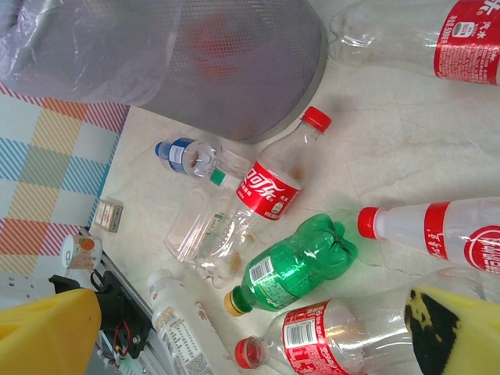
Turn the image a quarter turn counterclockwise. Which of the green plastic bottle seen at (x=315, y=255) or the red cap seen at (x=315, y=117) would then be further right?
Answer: The green plastic bottle
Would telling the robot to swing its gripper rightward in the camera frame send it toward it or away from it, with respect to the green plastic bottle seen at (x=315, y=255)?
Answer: Toward it
